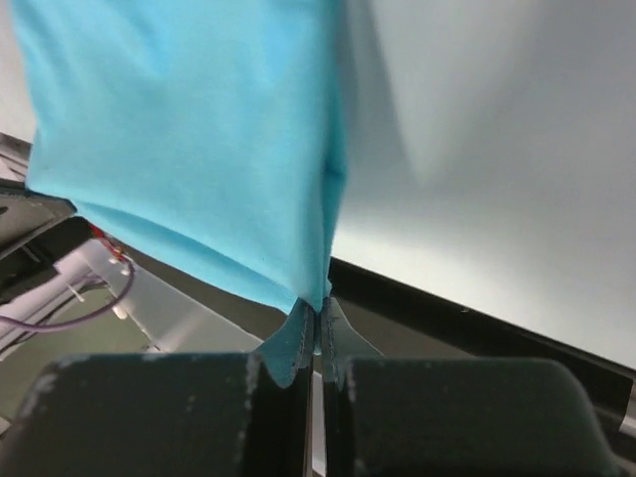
Pixel (468, 352) appears at a camera distance of 21.5 centimetres.
As for pixel (422, 256) and pixel (432, 75), the farther away is pixel (422, 256).
For pixel (333, 127) versus pixel (212, 294), closer to the camera is pixel (333, 127).
Measured point to point, pixel (465, 184) and pixel (432, 75) are 4.4 centimetres apart.
Measured from the camera, pixel (361, 153) is 17.9 centimetres away.
Between pixel (468, 352) and pixel (422, 256), the distance is 6.2 centimetres.
